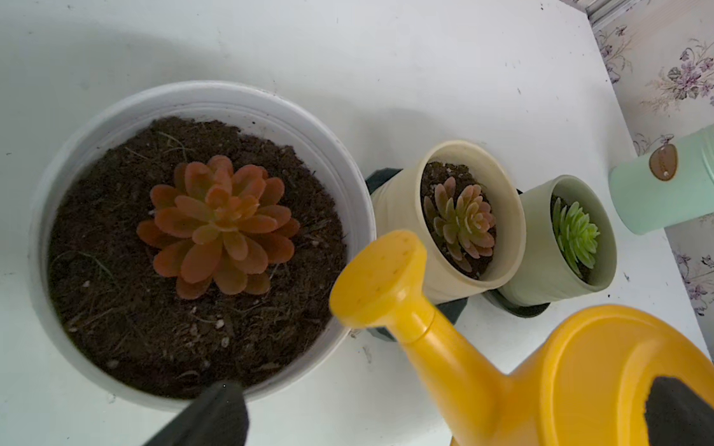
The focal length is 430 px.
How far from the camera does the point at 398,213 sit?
286mm

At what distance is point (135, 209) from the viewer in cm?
20.9

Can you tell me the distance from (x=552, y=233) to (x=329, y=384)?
0.20 metres

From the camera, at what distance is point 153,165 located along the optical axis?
215 millimetres

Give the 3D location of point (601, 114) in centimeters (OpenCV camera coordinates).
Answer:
(40.9, -16.8, 63.6)

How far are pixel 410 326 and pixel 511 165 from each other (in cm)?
36.1

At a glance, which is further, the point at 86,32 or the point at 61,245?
the point at 86,32

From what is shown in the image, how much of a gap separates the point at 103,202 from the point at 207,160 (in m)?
0.04

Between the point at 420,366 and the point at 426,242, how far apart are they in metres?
0.09

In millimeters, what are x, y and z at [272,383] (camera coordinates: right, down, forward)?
(-32, 61, 201)

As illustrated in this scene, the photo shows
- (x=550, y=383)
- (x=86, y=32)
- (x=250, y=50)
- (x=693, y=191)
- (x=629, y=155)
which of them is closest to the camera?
(x=550, y=383)

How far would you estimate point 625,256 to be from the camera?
55.1cm

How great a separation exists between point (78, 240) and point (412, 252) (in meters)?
0.13

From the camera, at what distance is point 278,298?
22.0cm

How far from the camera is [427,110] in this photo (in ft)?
1.45

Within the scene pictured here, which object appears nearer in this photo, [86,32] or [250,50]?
[86,32]

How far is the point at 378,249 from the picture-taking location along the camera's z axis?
0.18 metres

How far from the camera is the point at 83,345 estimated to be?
0.631 ft

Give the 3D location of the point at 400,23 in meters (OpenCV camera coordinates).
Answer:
(0.049, -0.210, 0.459)

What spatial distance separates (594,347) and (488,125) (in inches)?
14.28

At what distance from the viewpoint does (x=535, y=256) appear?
348 mm

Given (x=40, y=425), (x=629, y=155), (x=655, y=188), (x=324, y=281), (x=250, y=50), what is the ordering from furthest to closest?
(x=629, y=155) > (x=655, y=188) > (x=250, y=50) > (x=40, y=425) > (x=324, y=281)

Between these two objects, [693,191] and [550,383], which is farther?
[693,191]
